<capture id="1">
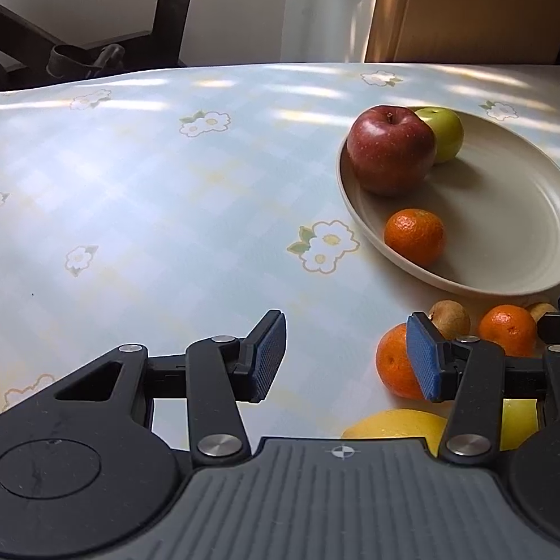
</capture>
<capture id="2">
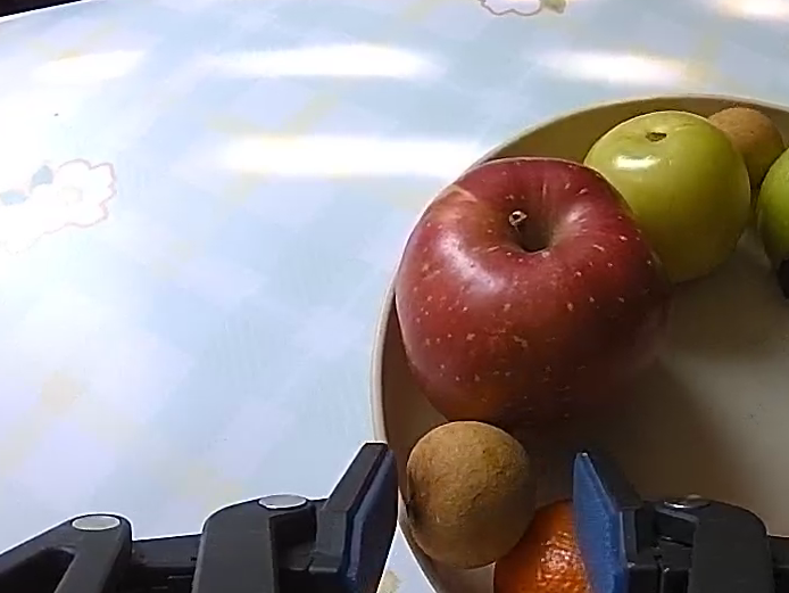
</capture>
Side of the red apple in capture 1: right.
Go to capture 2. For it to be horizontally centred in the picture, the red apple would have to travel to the left.
